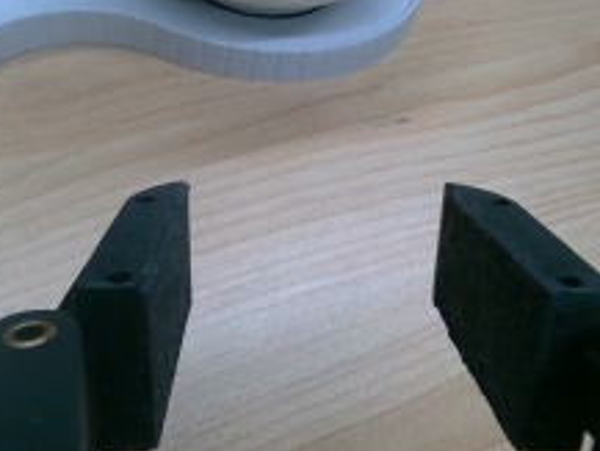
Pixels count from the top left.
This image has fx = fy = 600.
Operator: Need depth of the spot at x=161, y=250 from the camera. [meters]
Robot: 0.084 meters
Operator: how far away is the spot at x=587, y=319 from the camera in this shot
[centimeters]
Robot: 7.5 centimeters
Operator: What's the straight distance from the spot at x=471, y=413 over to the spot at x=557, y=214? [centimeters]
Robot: 9.2 centimeters
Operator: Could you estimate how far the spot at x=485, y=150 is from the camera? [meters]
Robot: 0.245 meters
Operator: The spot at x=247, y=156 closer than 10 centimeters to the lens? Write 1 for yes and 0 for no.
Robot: 0
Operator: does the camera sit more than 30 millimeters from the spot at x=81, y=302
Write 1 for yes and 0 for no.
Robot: 1
